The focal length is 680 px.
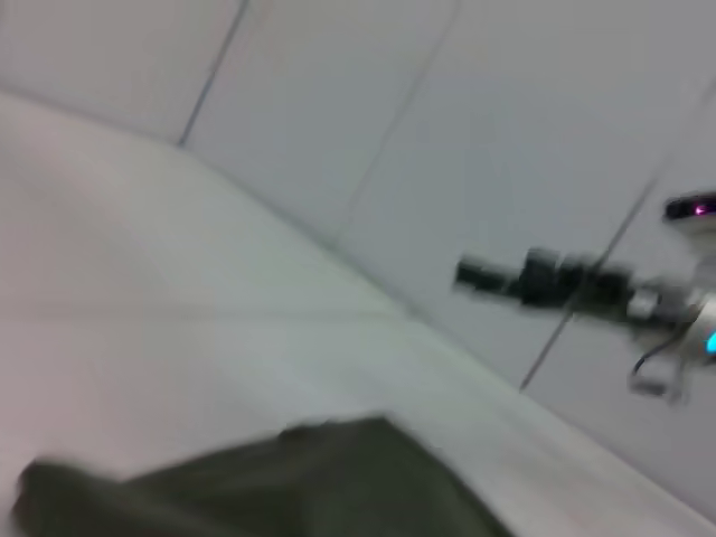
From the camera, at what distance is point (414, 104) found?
104.3cm

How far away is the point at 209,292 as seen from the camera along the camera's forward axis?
0.685 meters

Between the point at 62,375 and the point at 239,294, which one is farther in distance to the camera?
the point at 239,294

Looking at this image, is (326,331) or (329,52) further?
(329,52)

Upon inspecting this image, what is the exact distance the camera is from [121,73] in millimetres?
1102

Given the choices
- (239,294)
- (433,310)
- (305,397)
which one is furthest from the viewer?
(433,310)

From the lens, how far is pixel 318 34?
3.724 feet

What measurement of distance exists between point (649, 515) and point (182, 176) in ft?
2.570

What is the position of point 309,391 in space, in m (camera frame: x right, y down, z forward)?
(-0.035, 0.103, 0.592)

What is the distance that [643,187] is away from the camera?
87.5cm

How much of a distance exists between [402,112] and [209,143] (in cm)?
38.3

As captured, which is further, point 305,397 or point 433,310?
point 433,310

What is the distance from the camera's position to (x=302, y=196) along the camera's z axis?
3.741ft

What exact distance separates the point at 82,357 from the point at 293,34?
0.840 m

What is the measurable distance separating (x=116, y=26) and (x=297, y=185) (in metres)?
0.365

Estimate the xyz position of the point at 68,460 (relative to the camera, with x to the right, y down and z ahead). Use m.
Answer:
(-0.148, 0.099, 0.363)

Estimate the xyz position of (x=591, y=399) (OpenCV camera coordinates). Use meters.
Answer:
(0.315, 0.166, 0.896)

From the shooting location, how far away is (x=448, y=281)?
39.48 inches

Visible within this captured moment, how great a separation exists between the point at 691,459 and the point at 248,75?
90.1 cm

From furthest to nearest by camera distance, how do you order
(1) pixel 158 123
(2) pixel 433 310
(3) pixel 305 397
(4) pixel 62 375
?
(1) pixel 158 123, (2) pixel 433 310, (3) pixel 305 397, (4) pixel 62 375

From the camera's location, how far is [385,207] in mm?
1062

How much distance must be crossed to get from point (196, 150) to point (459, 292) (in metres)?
0.570

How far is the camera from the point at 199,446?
17.07 inches
